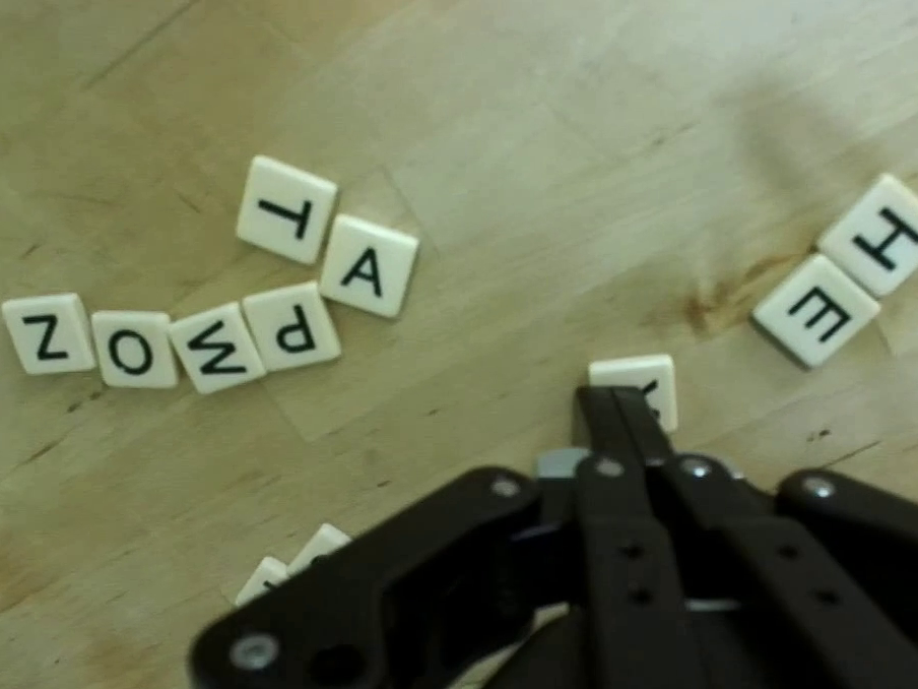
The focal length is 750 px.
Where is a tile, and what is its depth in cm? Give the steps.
Location: (892, 231)
Opposite edges: (853, 206), (915, 268)
Size in pixels = sqrt((915 - 853)^2 + (268 - 206)^2) = 88 px
Actual size: about 1.9 cm
Depth = focal length * actual size / size in pixels = 750 * 1.9 / 88 = 16.2 cm
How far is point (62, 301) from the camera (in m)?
0.175
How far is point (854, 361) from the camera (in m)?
0.164
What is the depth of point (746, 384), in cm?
16.9
